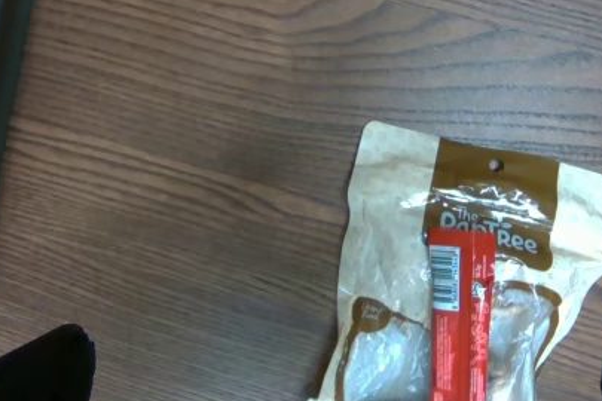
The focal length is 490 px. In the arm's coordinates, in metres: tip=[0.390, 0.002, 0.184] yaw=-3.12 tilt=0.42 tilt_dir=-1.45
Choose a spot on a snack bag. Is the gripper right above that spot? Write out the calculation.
Snack bag: pixel (433, 186)
Spot straight below the gripper: (353, 229)
Gap right in the picture ≈ 0.044 m
Gap up in the picture ≈ 0.025 m
Picture right, in the arm's axes = (cos(yaw), sin(yaw)) = (cos(-3.12), sin(-3.12)) = (-1.000, -0.022)
Picture up, in the arm's axes = (-sin(yaw), cos(yaw)) = (0.022, -1.000)
Move = gap right * picture right + gap up * picture up = 0.044 * (-1.000, -0.022) + 0.025 * (0.022, -1.000) = (-0.043, -0.026) m
Goal = tip + move = (0.390, 0.002) + (-0.043, -0.026) = (0.347, -0.024) m
Distance to move = sqrt((-0.043)^2 + (-0.026)^2) = 0.050 m
Lined up (within 0.02 m)? 0.050 >= 0.02, so no
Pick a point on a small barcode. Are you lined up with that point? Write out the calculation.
Small barcode: pixel (443, 254)
Spot straight below the gripper: (353, 229)
Gap right in the picture ≈ 0.048 m
Gap up in the picture ≈ -0.010 m
Picture right, in the arm's axes = (cos(yaw), sin(yaw)) = (cos(-3.12), sin(-3.12)) = (-1.000, -0.022)
Picture up, in the arm's axes = (-sin(yaw), cos(yaw)) = (0.022, -1.000)
Move = gap right * picture right + gap up * picture up = 0.048 * (-1.000, -0.022) + (-0.010) * (0.022, -1.000) = (-0.048, 0.009) m
Goal = tip + move = (0.390, 0.002) + (-0.048, 0.009) = (0.342, 0.011) m
Distance to move = sqrt((-0.048)^2 + 0.009^2) = 0.049 m
Lined up (within 0.02 m)? 0.049 >= 0.02, so no
